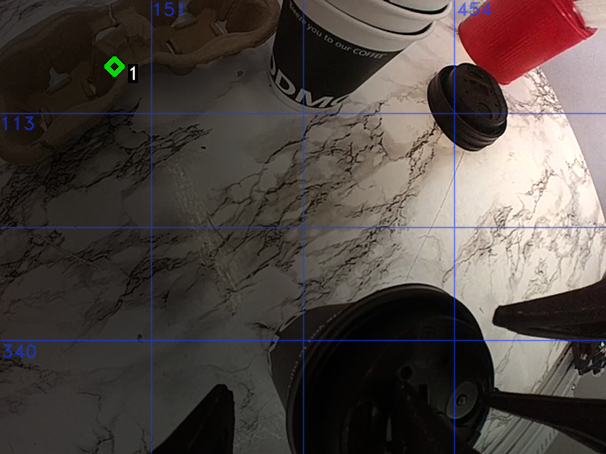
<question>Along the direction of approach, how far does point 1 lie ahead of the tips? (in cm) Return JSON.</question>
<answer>{"answer_cm": 12.3}</answer>
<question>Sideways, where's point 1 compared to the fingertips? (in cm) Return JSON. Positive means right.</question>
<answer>{"right_cm": -12.3}</answer>
